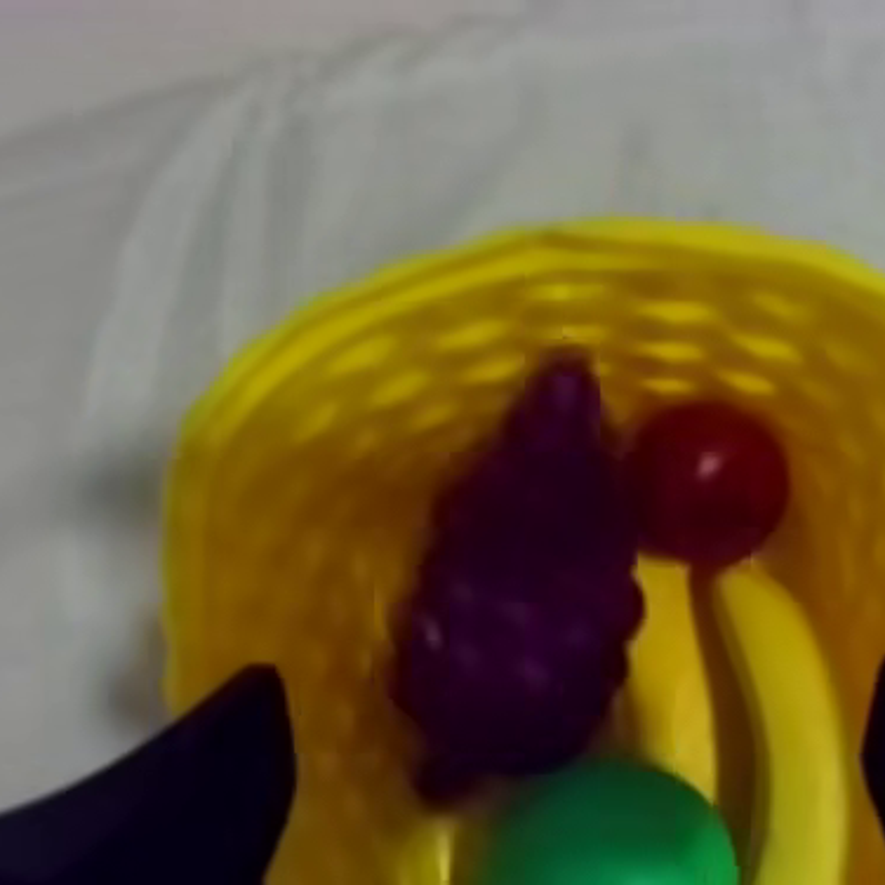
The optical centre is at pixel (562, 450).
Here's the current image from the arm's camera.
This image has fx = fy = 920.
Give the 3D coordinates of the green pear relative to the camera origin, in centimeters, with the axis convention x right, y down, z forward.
(1.3, 10.2, 23.0)
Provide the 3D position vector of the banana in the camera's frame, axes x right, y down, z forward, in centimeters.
(6.5, 7.7, 25.7)
